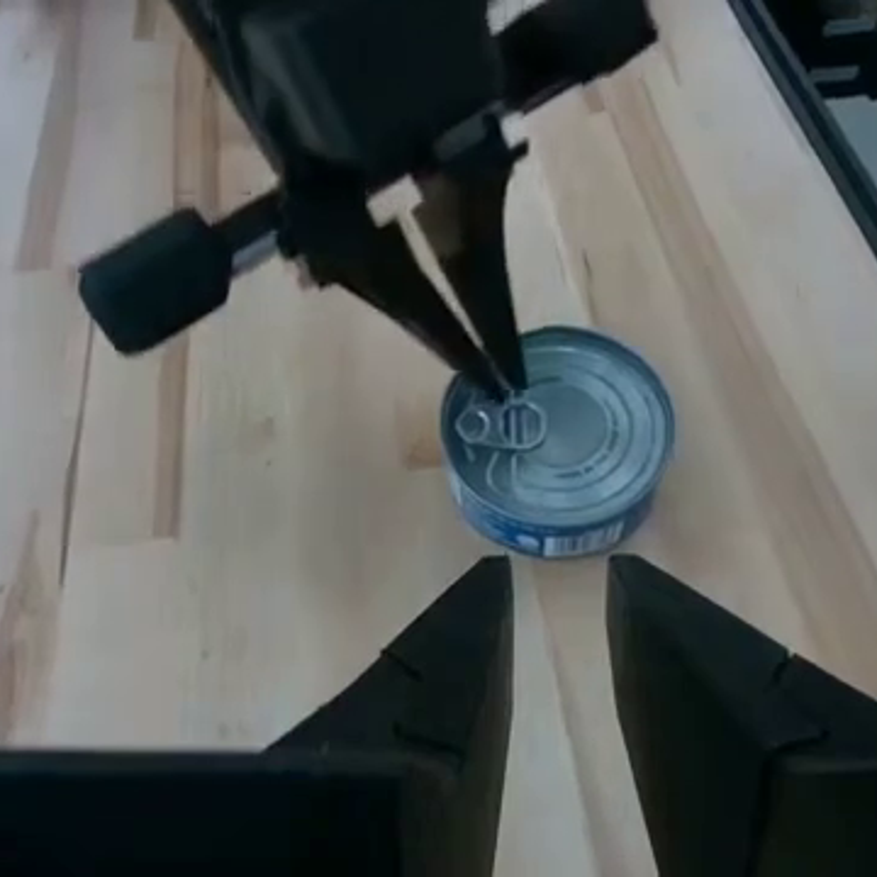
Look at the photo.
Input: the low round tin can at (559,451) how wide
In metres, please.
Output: About 0.083 m.
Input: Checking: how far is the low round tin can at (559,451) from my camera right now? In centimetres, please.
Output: About 28.4 cm.
